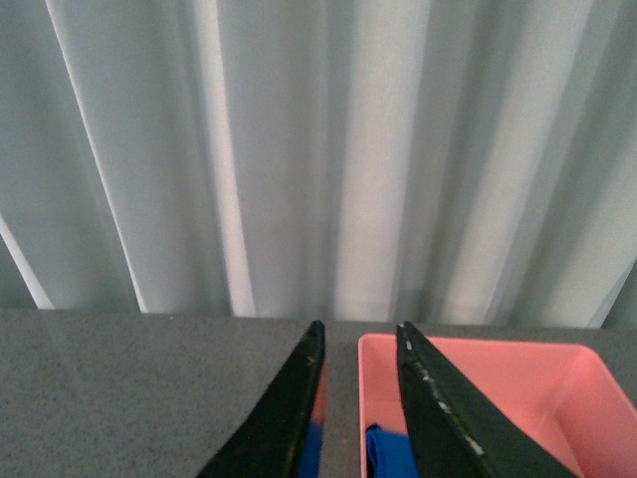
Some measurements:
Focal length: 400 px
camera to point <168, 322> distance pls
~59.5 cm

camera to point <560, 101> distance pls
~42.3 cm

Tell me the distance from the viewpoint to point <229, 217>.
~51.7 cm

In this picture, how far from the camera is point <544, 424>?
~45.7 cm

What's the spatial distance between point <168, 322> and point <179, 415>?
~17.1 cm

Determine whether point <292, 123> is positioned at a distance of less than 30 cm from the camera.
no

